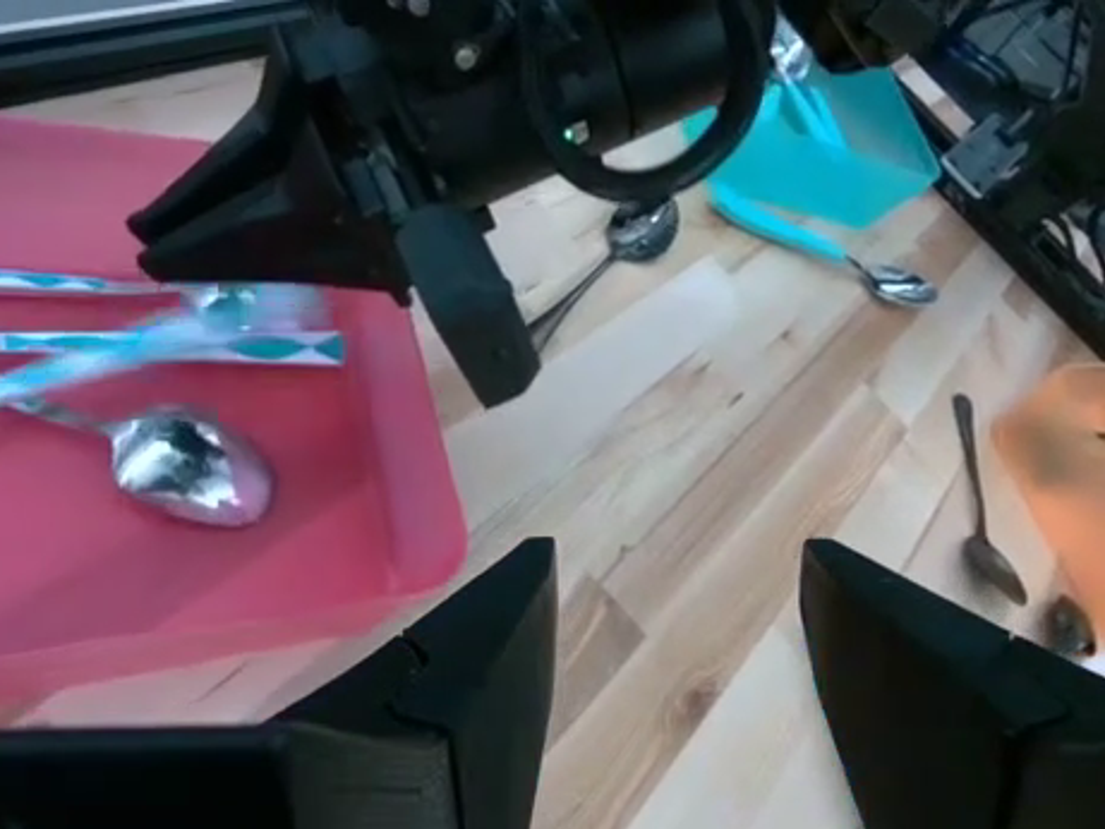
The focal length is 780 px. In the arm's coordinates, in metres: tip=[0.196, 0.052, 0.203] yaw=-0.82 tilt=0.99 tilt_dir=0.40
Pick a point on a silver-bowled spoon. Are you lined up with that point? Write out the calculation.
Silver-bowled spoon: pixel (188, 468)
Where the gripper would land, going straight down: (361, 777)
Offset right in the image: about -0.081 m
Offset up in the image: about 0.096 m
Image right, in the arm's axes = (cos(yaw), sin(yaw)) = (cos(-0.82), sin(-0.82)) = (0.682, -0.731)
Image up, in the arm's axes = (-sin(yaw), cos(yaw)) = (0.731, 0.682)
Move = offset right * image right + offset up * image up = -0.081 * (0.682, -0.731) + 0.096 * (0.731, 0.682) = (0.015, 0.125) m
New position = tip + move = (0.196, 0.052) + (0.015, 0.125) = (0.211, 0.177) m
Length of the move = sqrt(0.015^2 + 0.125^2) = 0.126 m
Lined up (within 0.02 m)? 0.126 >= 0.02, so no
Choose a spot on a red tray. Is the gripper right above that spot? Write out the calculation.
Red tray: pixel (22, 588)
Where the gripper would land, going straight down: (361, 777)
Offset right in the image: about -0.118 m
Offset up in the image: about 0.049 m
Image right, in the arm's axes = (cos(yaw), sin(yaw)) = (cos(-0.82), sin(-0.82)) = (0.682, -0.731)
Image up, in the arm's axes = (-sin(yaw), cos(yaw)) = (0.731, 0.682)
Move = offset right * image right + offset up * image up = -0.118 * (0.682, -0.731) + 0.049 * (0.731, 0.682) = (-0.045, 0.120) m
New position = tip + move = (0.196, 0.052) + (-0.045, 0.120) = (0.151, 0.172) m
Length of the move = sqrt((-0.045)^2 + 0.120^2) = 0.128 m
Lined up (within 0.02 m)? 0.128 >= 0.02, so no
